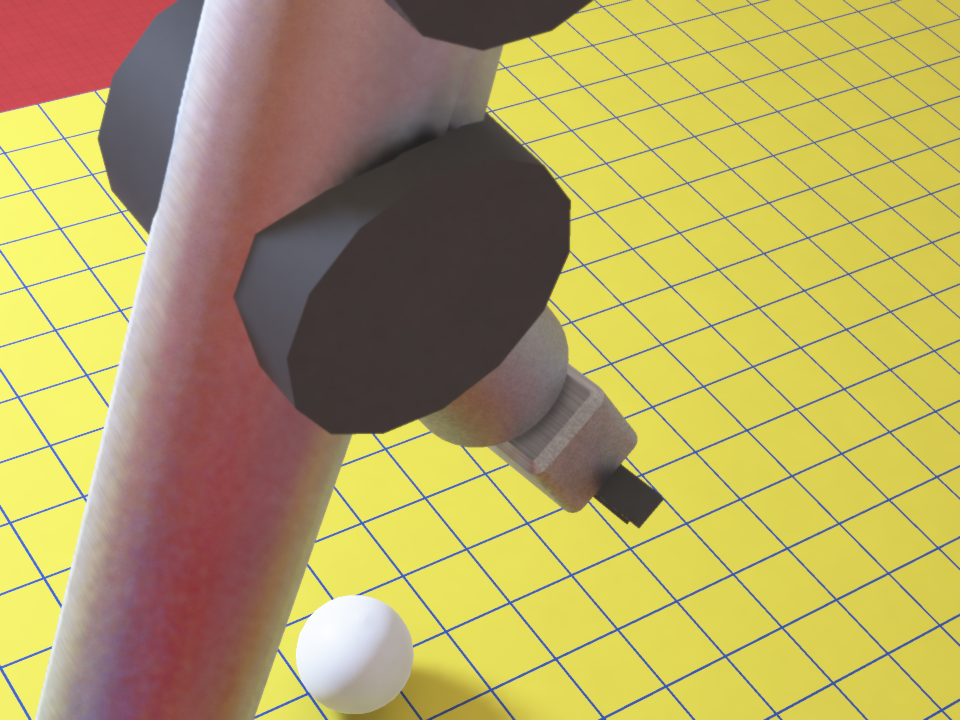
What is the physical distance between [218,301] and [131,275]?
2.776 ft

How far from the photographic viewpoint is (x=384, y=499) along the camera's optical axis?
4.025 ft

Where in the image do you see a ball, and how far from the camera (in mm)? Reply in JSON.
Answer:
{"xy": [354, 654], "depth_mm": 1046}

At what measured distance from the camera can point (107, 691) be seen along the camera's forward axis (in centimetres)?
63.2

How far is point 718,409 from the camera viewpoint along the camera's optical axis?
135.0cm

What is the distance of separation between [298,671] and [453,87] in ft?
2.122

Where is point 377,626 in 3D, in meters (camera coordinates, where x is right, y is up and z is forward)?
(-0.061, -0.160, 1.056)

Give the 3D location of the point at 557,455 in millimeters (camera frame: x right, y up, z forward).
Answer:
(29, -36, 669)

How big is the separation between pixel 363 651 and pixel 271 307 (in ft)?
1.862

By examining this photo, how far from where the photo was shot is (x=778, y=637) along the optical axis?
1.194m

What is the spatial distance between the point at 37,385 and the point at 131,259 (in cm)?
15.5

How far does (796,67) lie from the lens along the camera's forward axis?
1728mm

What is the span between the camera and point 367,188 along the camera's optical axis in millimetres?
499

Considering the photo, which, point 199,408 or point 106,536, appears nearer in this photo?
point 199,408

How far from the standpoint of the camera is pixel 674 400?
1.349 meters

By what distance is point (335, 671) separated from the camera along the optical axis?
1.047 m

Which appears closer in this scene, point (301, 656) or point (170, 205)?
point (170, 205)

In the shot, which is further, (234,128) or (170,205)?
(170,205)
